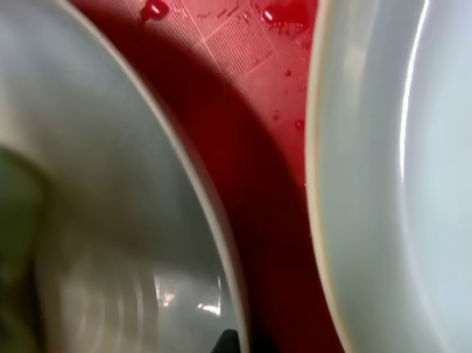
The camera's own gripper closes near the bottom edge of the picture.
**fingertips—the plate @ column 465, row 89 distance (centimeters)?**
7.4 cm

